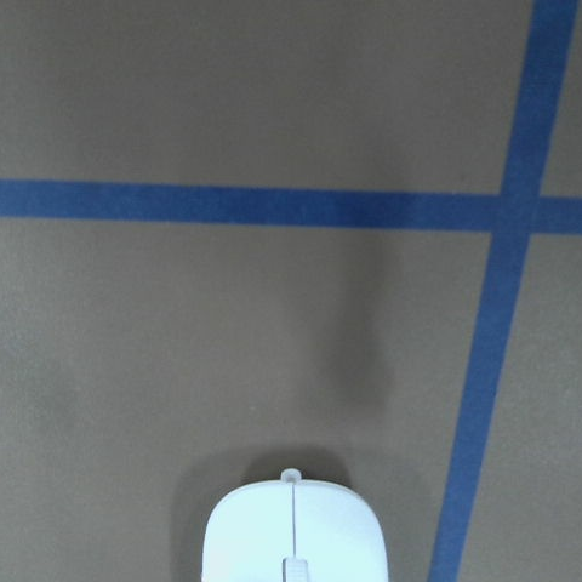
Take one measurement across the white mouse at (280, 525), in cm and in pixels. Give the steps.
Physical size ~ 5.2 cm
Opposite edges: (207, 525), (378, 525)
Size in pixels = 378 - 207 = 171 px
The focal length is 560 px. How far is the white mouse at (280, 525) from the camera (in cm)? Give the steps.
Distance = focal length * physical size / size in pixels = 560 * 5.2 / 171 = 17.0 cm
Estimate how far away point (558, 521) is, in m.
0.19
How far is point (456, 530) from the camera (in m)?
0.19
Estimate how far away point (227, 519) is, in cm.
16.8
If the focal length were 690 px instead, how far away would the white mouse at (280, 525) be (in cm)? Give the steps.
Distance = focal length * physical size / size in pixels = 690 * 5.2 / 171 = 21.0 cm
